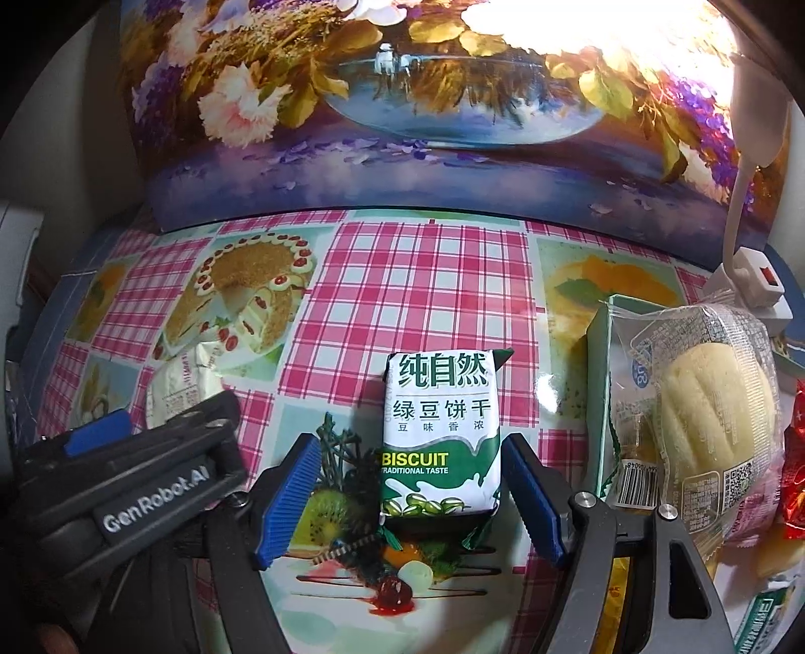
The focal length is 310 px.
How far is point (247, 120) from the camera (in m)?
0.15
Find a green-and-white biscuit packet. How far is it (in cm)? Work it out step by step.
Pixel: (443, 438)
Edge pixels: (383, 432), (500, 434)
Span in pixels = √((500 − 383)² + (434 − 432)²) = 117 px
Physical span ≈ 4.0 cm
Depth = focal length × physical span / span in pixels = 310 × 4.0 / 117 = 10.6 cm
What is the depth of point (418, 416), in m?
0.11
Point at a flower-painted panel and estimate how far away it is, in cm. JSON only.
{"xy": [403, 126], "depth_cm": 15.2}
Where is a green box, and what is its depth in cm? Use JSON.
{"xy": [601, 383], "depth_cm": 10.2}
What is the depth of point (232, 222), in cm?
21.9
